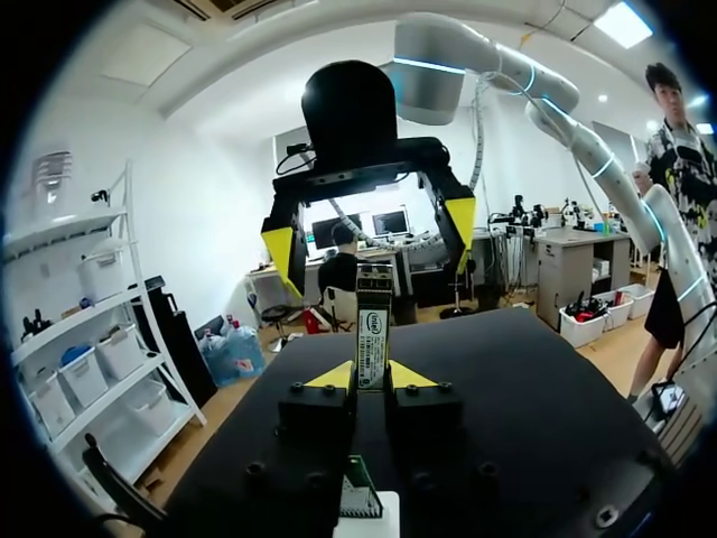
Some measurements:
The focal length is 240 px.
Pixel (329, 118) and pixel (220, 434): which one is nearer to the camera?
pixel (329, 118)

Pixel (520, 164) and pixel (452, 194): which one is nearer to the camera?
pixel (452, 194)

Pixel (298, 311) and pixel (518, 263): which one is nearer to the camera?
pixel (518, 263)

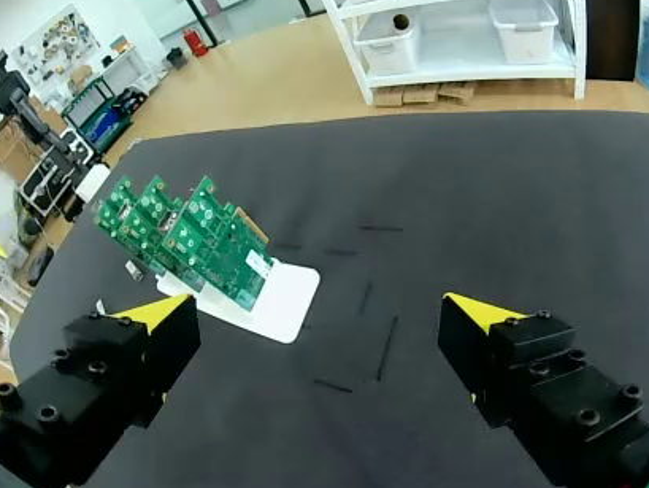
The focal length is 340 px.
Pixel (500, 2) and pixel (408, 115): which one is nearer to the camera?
pixel (408, 115)

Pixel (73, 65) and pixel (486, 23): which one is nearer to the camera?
pixel (486, 23)

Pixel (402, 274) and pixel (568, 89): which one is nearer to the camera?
pixel (402, 274)

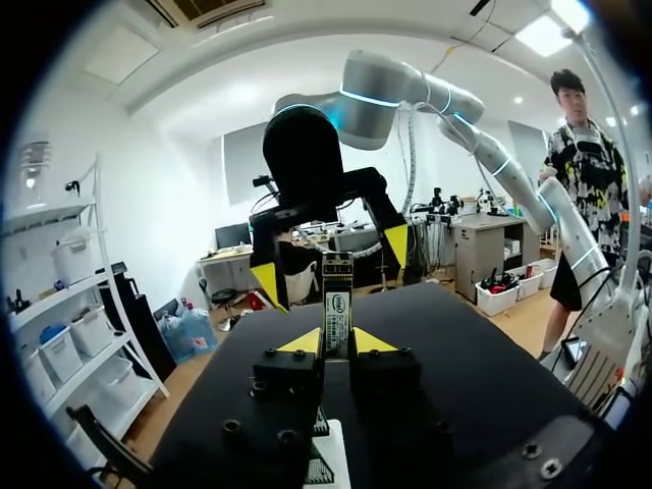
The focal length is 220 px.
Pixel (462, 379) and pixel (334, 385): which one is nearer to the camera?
pixel (462, 379)

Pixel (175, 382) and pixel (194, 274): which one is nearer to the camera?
pixel (175, 382)

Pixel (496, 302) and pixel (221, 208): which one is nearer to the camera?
pixel (496, 302)

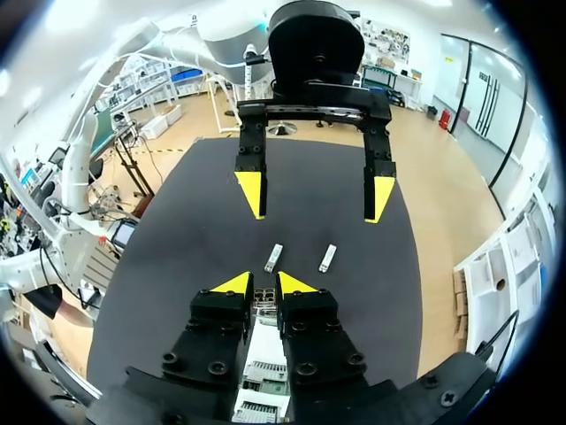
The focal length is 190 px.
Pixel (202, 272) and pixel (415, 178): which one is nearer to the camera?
pixel (202, 272)

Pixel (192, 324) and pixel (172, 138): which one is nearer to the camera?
pixel (192, 324)

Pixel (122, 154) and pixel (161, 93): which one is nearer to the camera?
pixel (122, 154)

